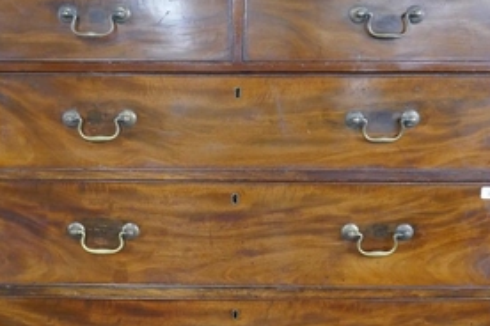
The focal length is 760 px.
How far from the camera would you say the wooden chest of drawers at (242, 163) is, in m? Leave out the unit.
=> 1.34
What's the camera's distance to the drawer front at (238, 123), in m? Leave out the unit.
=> 1.32
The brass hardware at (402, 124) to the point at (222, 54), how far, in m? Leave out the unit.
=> 0.33
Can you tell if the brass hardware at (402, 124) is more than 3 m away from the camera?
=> no
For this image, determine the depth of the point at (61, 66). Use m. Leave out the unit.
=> 1.31
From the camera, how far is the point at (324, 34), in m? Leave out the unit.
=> 1.29
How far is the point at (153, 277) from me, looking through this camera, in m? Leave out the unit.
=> 1.38
